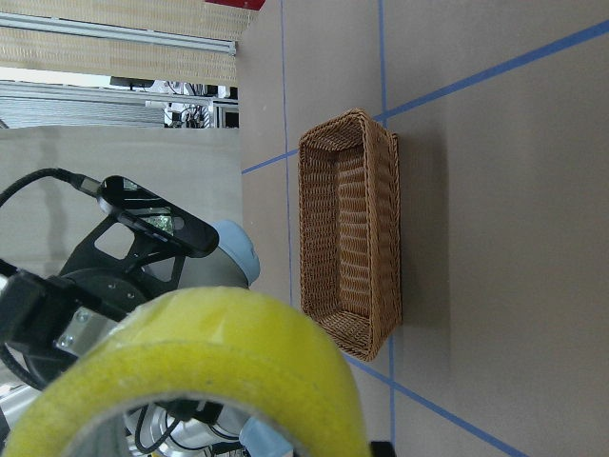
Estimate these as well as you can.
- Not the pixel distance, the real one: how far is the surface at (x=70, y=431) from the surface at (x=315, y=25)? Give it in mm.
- About 881 millimeters
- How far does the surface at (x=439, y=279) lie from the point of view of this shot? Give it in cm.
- About 55.4 centimeters
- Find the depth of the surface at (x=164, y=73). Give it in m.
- About 1.601 meters
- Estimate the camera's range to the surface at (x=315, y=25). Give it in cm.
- About 85.8 centimeters
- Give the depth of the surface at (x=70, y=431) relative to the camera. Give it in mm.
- About 98 millimeters
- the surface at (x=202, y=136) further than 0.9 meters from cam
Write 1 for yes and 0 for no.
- 1
